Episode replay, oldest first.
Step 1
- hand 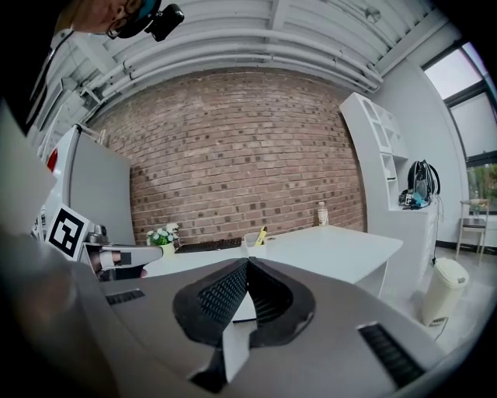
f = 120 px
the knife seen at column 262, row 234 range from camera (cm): 56
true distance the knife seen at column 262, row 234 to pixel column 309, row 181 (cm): 61
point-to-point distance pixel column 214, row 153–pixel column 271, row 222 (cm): 66
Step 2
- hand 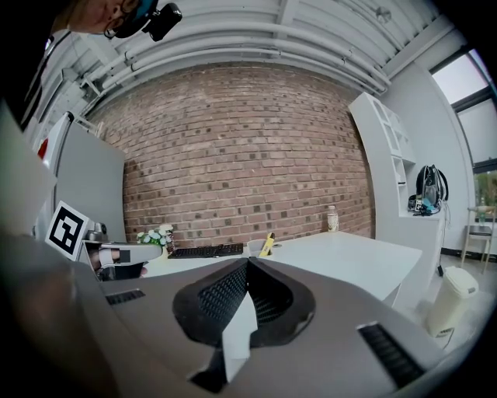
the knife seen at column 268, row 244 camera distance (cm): 46
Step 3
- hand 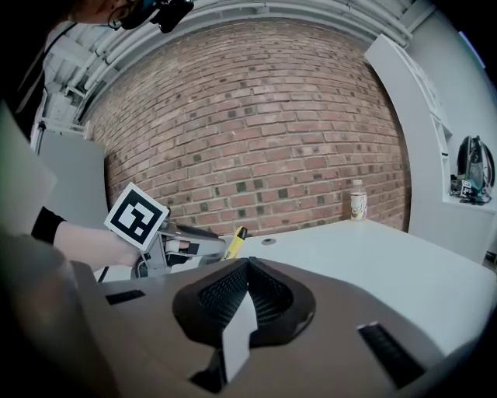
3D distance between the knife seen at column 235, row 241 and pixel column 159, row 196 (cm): 54
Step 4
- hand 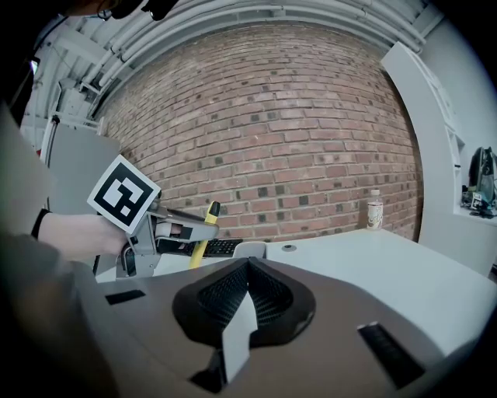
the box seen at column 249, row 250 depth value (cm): 33
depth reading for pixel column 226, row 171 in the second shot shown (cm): 73
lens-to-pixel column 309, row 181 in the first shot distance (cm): 87
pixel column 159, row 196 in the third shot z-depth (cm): 54
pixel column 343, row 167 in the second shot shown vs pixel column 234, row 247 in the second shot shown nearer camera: pixel column 234, row 247 in the second shot shown
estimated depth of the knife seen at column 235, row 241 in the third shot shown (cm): 26
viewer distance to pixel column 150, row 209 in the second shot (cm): 67
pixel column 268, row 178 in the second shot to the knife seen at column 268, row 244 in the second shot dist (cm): 44
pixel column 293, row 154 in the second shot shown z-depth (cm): 78
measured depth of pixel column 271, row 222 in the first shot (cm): 83
